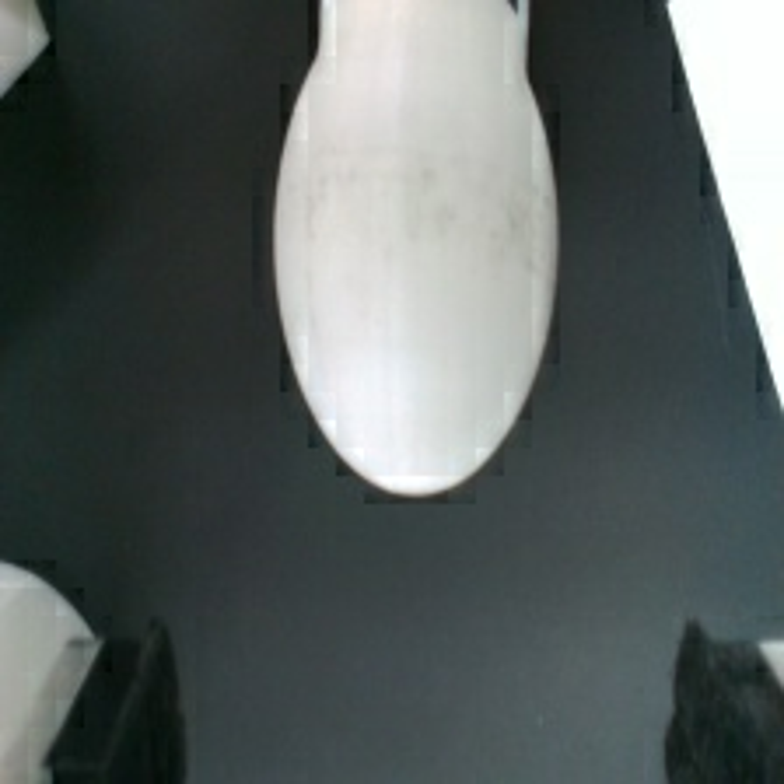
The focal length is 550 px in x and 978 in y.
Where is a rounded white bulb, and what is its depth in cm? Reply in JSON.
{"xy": [421, 264], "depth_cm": 9.3}
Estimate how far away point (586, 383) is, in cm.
15.6
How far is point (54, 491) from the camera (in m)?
0.15
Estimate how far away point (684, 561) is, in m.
0.16
